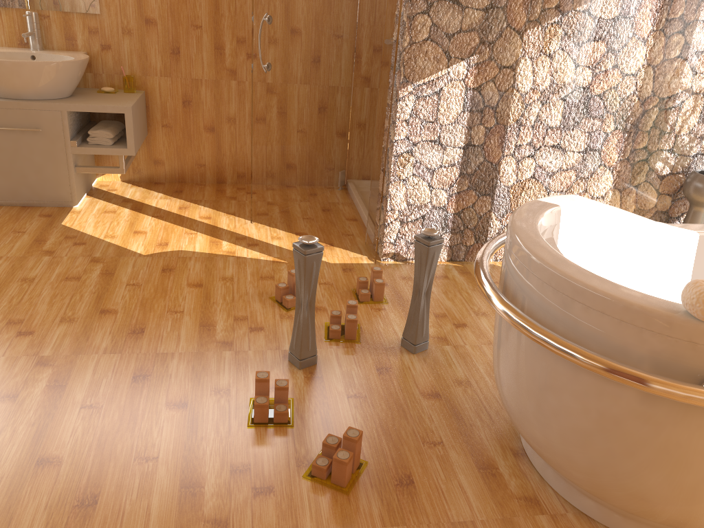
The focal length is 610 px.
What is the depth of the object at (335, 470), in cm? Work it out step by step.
Edge pixels: (358, 429), (326, 485)
Actual size ≈ 17.9 cm
Size in pixels = √((358 − 326)² + (485 − 429)²) = 64 px
Distance = focal length × actual size / size in pixels = 610 × 17.9 / 64 = 170.6 cm
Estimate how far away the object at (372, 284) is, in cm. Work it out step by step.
Edge pixels: (374, 266), (374, 302)
Actual size ≈ 15.9 cm
Size in pixels = 302 − 266 = 36 px
Distance = focal length × actual size / size in pixels = 610 × 15.9 / 36 = 269.4 cm
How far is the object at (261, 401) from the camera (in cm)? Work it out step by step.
Edge pixels: (267, 371), (267, 426)
Actual size ≈ 17.2 cm
Size in pixels = 426 − 371 = 55 px
Distance = focal length × actual size / size in pixels = 610 × 17.2 / 55 = 190.8 cm
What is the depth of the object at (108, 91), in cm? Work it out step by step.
Edge pixels: (97, 90), (118, 90)
Actual size ≈ 12.2 cm
Size in pixels = 118 − 97 = 21 px
Distance = focal length × actual size / size in pixels = 610 × 12.2 / 21 = 354.4 cm
